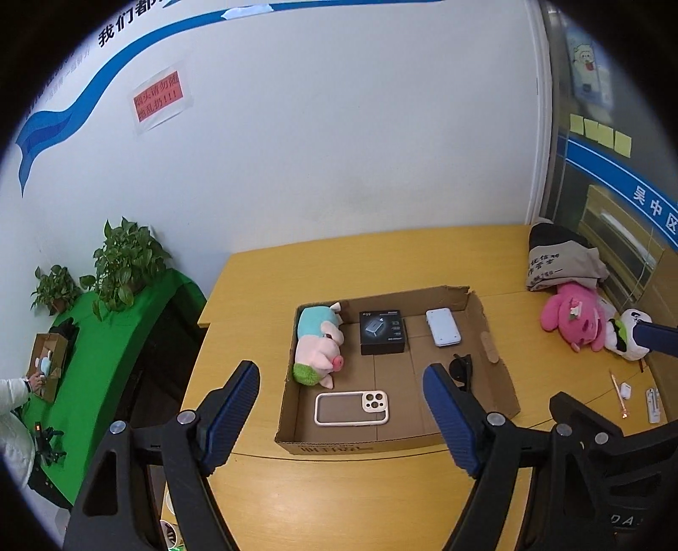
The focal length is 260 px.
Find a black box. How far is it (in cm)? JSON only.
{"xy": [382, 331], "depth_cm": 60.0}
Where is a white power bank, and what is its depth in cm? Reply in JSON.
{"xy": [443, 333], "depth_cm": 58.6}
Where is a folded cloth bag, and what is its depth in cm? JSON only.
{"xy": [559, 263], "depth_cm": 56.5}
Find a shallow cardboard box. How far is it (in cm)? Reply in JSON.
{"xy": [504, 382], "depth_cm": 43.0}
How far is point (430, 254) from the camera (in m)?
0.84
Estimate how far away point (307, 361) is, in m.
0.52
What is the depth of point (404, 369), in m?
0.56
